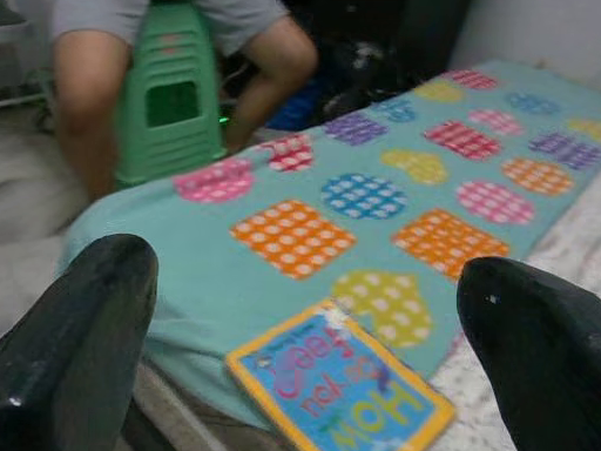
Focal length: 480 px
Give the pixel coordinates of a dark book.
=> not in frame
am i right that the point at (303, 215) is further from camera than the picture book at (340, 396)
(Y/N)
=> Y
